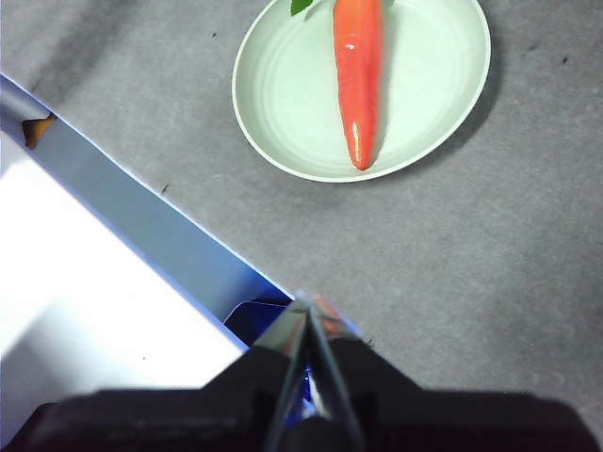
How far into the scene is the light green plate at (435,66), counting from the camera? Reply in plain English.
Somewhere near 32.8 cm.

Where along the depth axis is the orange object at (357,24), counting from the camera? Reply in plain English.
About 31.6 cm.

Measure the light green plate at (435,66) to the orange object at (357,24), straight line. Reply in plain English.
Approximately 6.8 cm.

